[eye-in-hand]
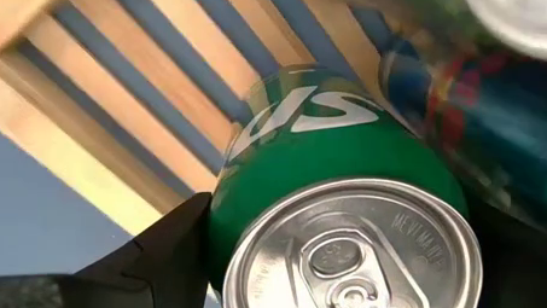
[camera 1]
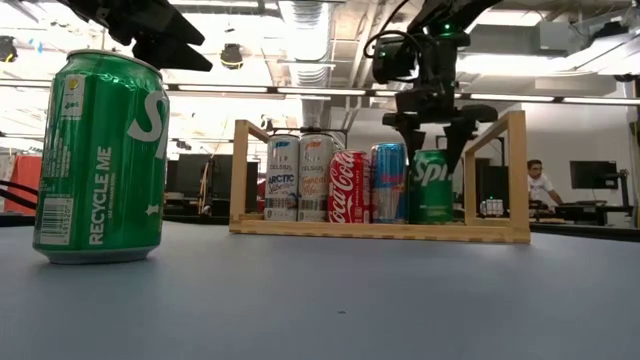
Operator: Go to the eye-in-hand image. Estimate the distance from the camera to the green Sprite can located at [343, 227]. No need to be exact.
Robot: 7 cm
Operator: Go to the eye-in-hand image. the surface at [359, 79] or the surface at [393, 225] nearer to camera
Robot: the surface at [393, 225]
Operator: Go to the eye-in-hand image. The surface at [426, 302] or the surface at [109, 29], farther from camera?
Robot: the surface at [109, 29]
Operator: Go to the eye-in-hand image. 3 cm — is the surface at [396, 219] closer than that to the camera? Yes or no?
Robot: no
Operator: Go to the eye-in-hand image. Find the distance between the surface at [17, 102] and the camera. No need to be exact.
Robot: 16 cm
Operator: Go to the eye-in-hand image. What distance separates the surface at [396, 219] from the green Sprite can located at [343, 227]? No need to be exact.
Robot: 1 cm
